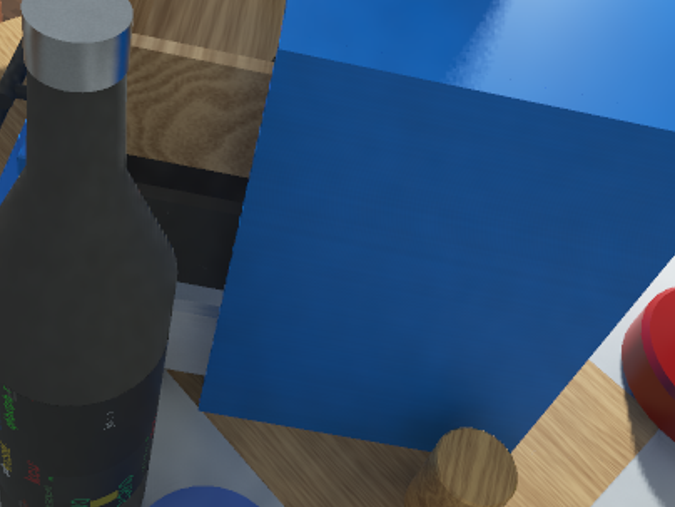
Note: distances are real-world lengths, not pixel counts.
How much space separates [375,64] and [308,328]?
16.3 cm

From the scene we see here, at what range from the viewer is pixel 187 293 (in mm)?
531

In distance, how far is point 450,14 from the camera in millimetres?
343

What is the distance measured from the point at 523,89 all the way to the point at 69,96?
6.61 inches

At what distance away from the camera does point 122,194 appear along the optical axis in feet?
0.912

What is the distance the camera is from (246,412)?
49.5cm

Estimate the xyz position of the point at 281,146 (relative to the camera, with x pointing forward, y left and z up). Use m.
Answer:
(0.338, 0.022, 0.042)

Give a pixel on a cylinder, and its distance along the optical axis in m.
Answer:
(460, 487), 0.443 m

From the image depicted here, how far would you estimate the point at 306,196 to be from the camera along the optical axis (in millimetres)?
359

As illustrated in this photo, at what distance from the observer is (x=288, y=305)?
416 mm

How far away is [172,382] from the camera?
0.505m

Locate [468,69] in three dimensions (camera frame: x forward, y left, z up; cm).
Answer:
(32.2, -4.9, 6.9)

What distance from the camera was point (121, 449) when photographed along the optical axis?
363mm

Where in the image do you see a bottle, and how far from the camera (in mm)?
(72, 286), 280 mm
